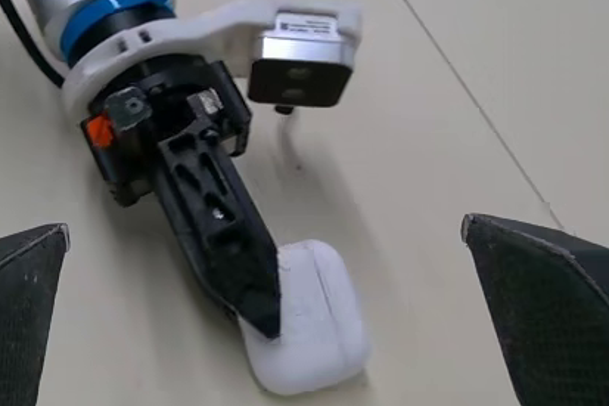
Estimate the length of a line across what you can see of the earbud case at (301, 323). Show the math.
Actual size ≈ 5.4 cm
Opposite edges: (281, 247), (319, 390)
Size in pixels = √((319 - 281)² + (390 - 247)²) = 148 px
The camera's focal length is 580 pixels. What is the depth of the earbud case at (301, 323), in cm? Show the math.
Distance = focal length × actual size / size in pixels = 580 × 5.4 / 148 = 21.2 cm
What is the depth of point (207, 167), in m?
0.207
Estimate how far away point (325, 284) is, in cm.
22.1
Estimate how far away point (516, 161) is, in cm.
34.2
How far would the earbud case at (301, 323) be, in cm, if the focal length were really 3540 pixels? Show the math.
Distance = focal length × actual size / size in pixels = 3540 × 5.4 / 148 = 129.2 cm
